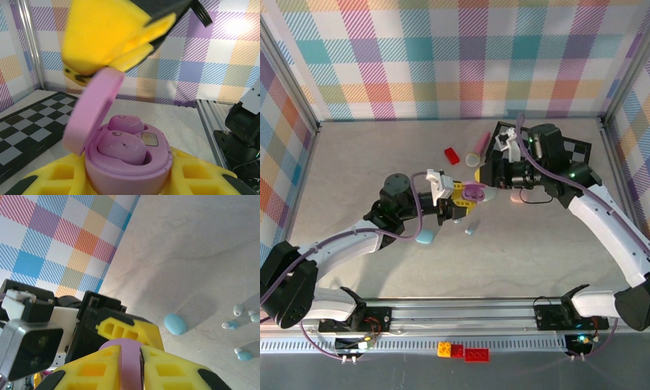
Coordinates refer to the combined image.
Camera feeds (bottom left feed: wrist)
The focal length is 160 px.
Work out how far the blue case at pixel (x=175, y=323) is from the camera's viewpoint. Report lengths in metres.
0.384 metres

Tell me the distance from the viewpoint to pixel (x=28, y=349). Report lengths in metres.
0.119 metres

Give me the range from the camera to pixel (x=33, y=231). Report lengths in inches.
22.9 inches

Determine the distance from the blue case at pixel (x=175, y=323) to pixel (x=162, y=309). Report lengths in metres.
0.078 metres

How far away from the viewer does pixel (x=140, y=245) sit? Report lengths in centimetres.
60.4 centimetres

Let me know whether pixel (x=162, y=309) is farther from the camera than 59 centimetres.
Nope

